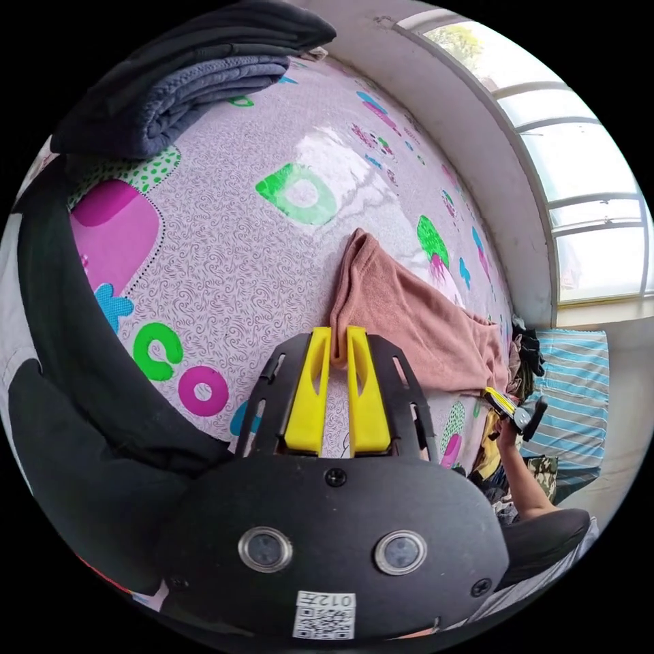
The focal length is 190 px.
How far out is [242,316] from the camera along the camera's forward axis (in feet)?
0.47

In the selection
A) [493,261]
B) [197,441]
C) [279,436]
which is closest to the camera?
[279,436]

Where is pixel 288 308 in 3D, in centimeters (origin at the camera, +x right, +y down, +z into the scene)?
(-3.6, -1.9, 16.5)

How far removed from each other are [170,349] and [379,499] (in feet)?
0.51

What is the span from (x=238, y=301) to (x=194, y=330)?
4.1 centimetres

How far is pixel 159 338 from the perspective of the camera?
109 millimetres

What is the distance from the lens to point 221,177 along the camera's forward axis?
13.3 cm

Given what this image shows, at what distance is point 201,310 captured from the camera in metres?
0.13

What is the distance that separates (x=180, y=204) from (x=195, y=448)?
19.0cm

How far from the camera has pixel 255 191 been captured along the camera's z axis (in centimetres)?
15.3

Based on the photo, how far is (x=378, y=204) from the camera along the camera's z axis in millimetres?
250

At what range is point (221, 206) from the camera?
13.6cm

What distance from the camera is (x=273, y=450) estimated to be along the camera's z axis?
58mm

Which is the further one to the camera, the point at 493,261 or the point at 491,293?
the point at 493,261

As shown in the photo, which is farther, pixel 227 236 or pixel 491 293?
pixel 491 293

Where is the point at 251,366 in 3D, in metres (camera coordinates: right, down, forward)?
(-0.062, 0.029, 0.144)

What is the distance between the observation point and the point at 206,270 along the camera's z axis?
0.428ft

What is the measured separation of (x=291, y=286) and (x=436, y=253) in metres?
0.33

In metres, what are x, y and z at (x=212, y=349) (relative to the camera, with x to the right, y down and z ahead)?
(-0.088, 0.014, 0.130)

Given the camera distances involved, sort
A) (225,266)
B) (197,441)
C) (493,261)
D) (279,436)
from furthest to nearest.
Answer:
(493,261) > (225,266) > (197,441) > (279,436)

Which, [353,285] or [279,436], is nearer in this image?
[279,436]

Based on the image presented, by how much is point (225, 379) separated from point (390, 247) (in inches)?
10.07

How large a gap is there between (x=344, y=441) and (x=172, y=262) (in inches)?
9.14
